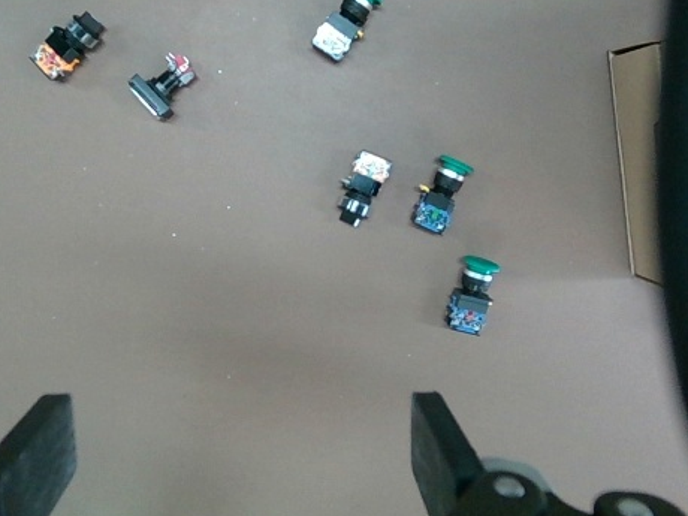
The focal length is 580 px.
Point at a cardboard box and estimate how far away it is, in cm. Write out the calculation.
Position in the image: (633, 65)
Edge pixels: (634, 47), (636, 274)
Apparent size = sqrt((636 - 634)^2 + (274 - 47)^2) = 227 px
Real size ≈ 24.1 cm
Depth = focal length * real size / apparent size = 580 * 24.1 / 227 = 61.6 cm
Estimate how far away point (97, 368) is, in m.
0.654
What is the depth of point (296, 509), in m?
0.662
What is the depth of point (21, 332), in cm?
65.4
